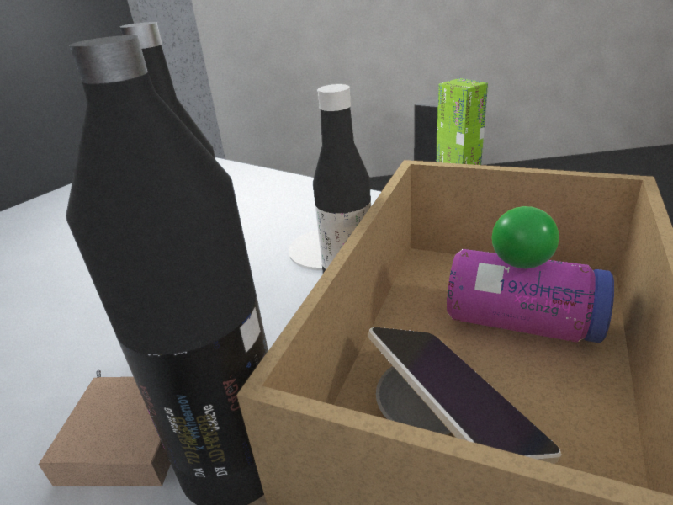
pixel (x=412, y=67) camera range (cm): 248.5
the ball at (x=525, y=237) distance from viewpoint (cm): 40.8
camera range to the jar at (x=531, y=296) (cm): 43.2
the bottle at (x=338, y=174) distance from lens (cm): 46.6
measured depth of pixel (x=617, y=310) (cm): 49.2
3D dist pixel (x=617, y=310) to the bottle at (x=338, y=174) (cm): 32.0
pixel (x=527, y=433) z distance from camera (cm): 33.2
